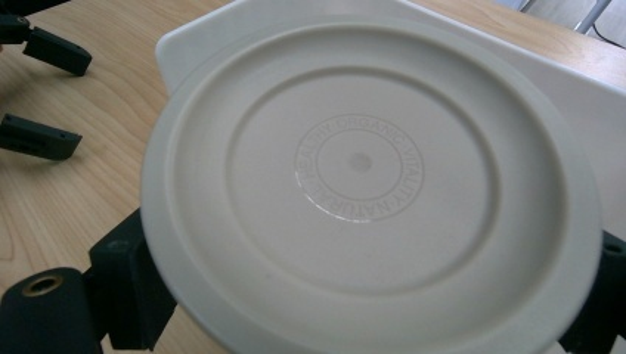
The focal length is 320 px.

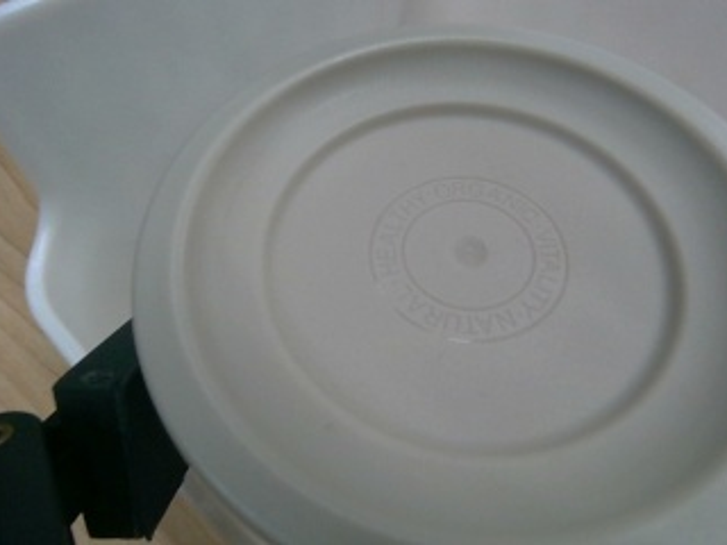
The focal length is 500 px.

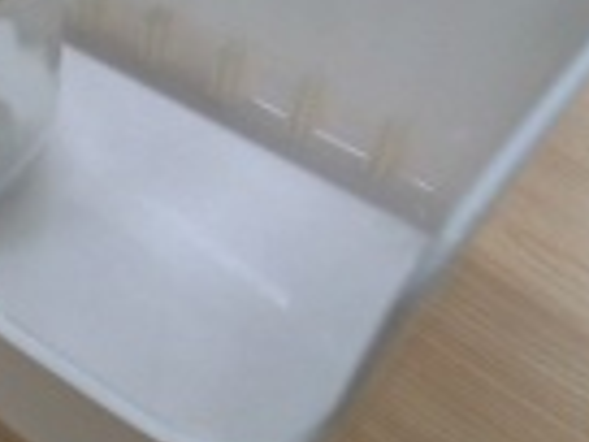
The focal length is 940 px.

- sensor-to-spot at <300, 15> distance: 255 mm
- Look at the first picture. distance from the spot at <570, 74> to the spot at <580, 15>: 2042 mm
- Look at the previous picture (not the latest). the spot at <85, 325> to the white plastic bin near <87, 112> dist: 46 mm
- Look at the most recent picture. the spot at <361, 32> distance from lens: 250 mm
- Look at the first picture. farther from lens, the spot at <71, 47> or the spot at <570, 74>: the spot at <71, 47>
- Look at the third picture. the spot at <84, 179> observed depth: 247 mm
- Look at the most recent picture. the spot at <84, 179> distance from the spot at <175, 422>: 76 mm
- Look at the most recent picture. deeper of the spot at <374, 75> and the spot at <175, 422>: the spot at <374, 75>
